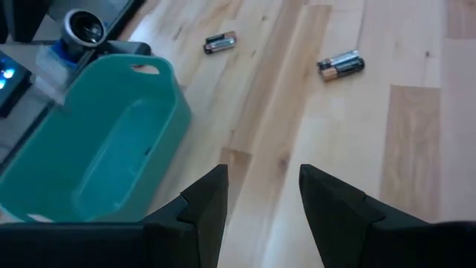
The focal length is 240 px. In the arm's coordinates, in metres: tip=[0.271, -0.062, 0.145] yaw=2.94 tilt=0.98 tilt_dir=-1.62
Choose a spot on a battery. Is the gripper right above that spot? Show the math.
Battery: pixel (329, 62)
Where the gripper would land: (286, 243)
Error right in the picture ≈ 0.076 m
Error up in the picture ≈ 0.195 m
Picture right, in the arm's axes = (cos(yaw), sin(yaw)) = (cos(2.94), sin(2.94)) = (-0.980, 0.200)
Picture up, in the arm's axes = (-sin(yaw), cos(yaw)) = (-0.200, -0.980)
Move = error right * picture right + error up * picture up = 0.076 * (-0.980, 0.200) + 0.195 * (-0.200, -0.980) = (-0.113, -0.176) m
Goal = tip + move = (0.271, -0.062) + (-0.113, -0.176) = (0.158, -0.238) m
Distance to move = sqrt((-0.113)^2 + (-0.176)^2) = 0.209 m
Lined up (within 0.02 m)? 0.209 >= 0.02, so no
